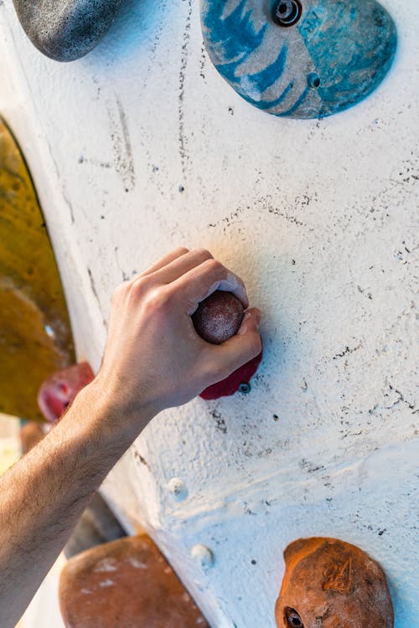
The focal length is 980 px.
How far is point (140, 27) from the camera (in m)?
0.88
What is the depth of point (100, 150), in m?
0.94
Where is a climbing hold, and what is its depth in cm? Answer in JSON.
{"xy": [233, 381], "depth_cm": 84.7}
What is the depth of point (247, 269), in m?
0.85
